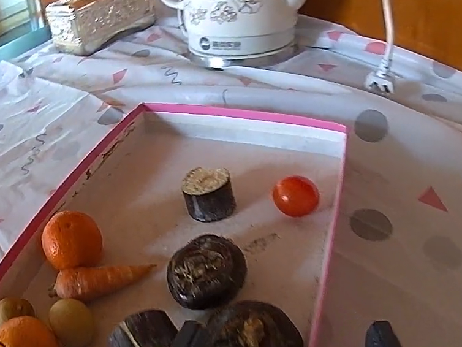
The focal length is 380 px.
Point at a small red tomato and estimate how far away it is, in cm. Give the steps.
Location: (295, 196)
Opposite edges: (276, 206), (316, 186)
Apparent span = √((316 - 276)² + (206 - 186)²) = 45 px
True span ≈ 3.0 cm
Distance from the camera = focal length × true span / apparent span = 380 × 3.0 / 45 = 25.3 cm
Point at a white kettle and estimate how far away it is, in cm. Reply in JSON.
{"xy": [242, 3], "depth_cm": 38.1}
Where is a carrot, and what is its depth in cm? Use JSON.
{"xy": [98, 282], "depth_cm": 19.6}
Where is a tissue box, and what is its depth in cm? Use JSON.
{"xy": [101, 12], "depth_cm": 49.2}
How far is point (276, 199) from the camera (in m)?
0.25
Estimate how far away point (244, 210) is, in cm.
25.9
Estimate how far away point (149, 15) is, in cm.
57.3
